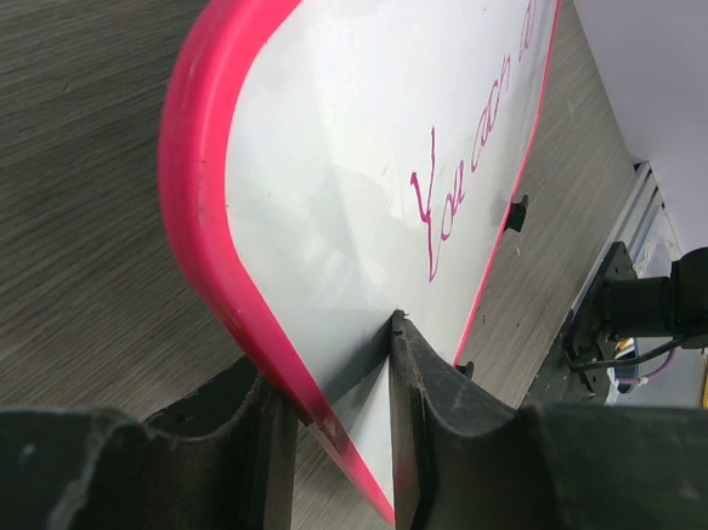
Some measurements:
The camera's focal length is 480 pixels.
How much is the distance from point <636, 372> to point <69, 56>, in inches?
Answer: Straight line: 23.8 inches.
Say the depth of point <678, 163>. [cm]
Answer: That's 67.4 centimeters.
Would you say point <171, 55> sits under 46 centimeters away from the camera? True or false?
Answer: True.
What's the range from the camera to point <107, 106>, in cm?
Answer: About 21.3 centimeters from the camera.
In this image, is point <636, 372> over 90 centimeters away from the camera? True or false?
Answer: False.
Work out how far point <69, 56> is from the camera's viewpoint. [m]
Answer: 0.205 meters, roughly.
